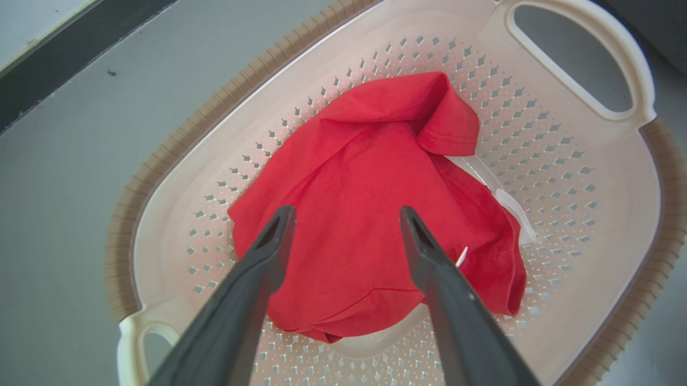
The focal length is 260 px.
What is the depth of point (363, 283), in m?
0.195
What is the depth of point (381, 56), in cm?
21.2
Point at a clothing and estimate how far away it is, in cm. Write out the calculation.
Location: (370, 177)
Edges: (353, 87), (390, 326)
Size in pixels = √((390 - 353)² + (326 - 87)²) = 242 px
True size ≈ 19.0 cm
Depth = focal length · true size / size in pixels = 260 · 19.0 / 242 = 20.4 cm
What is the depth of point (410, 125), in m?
0.221
